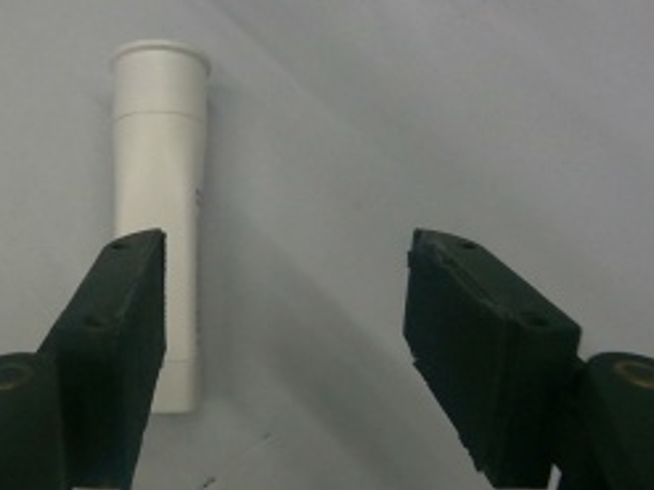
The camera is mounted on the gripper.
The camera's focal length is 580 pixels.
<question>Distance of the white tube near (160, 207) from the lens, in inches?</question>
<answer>5.4 inches</answer>
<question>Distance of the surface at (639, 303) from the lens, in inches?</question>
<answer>6.4 inches</answer>
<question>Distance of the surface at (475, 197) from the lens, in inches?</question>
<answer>6.5 inches</answer>
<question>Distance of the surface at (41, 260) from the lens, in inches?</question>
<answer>5.9 inches</answer>
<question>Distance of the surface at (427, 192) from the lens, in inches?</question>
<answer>6.5 inches</answer>
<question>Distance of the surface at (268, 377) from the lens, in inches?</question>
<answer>5.9 inches</answer>
